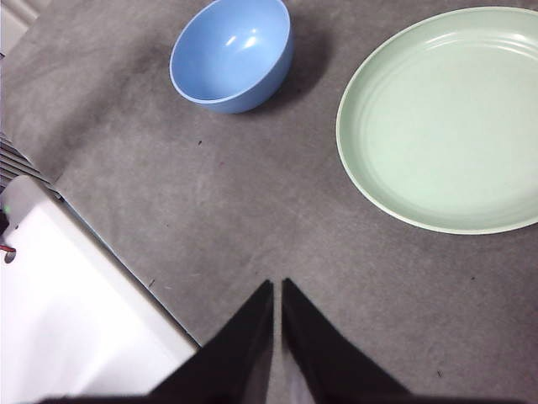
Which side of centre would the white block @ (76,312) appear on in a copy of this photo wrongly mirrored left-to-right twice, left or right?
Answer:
left
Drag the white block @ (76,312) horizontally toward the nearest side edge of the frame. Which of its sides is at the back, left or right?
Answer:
right
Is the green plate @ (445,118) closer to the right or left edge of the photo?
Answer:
right
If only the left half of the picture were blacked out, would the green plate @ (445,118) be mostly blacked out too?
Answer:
no
